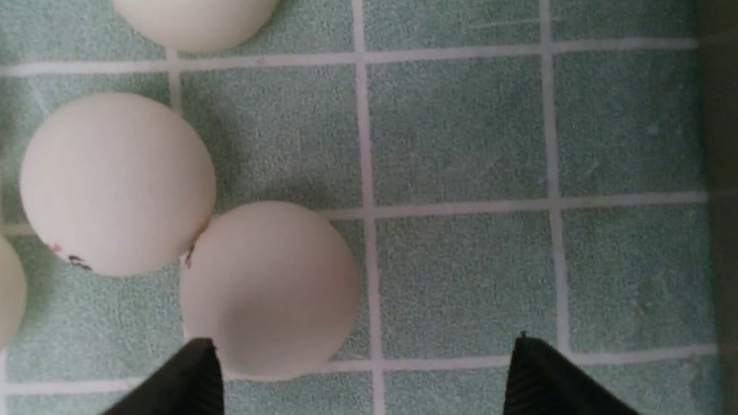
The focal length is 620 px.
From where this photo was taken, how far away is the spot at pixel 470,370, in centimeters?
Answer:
16.4 centimeters.
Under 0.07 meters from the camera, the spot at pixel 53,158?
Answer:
no
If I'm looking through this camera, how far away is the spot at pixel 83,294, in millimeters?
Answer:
About 158 millimeters.
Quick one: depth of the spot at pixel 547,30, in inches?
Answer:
Estimated at 6.6 inches.
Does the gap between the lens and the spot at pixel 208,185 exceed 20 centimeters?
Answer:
no
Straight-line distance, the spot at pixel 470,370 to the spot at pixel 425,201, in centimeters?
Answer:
Approximately 4.6 centimeters.
